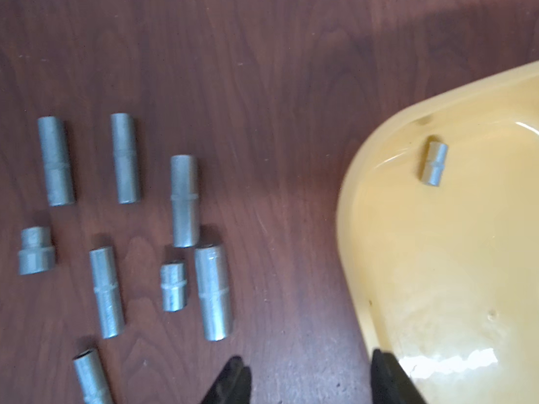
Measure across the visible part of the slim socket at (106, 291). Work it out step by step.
Physical size ≈ 4.7 cm
Endpoints: (100, 248), (114, 336)
Apparent size = sqrt((114 - 100)^2 + (336 - 248)^2) = 89 px
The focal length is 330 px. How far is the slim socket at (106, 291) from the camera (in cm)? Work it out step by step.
Depth = focal length * physical size / apparent size = 330 * 4.7 / 89 = 17.4 cm
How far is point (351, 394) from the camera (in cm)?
20.1
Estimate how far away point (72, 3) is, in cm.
19.3
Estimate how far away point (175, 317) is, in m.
0.196
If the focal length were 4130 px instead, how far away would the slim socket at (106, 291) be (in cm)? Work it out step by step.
Depth = focal length * physical size / apparent size = 4130 * 4.7 / 89 = 218.1 cm
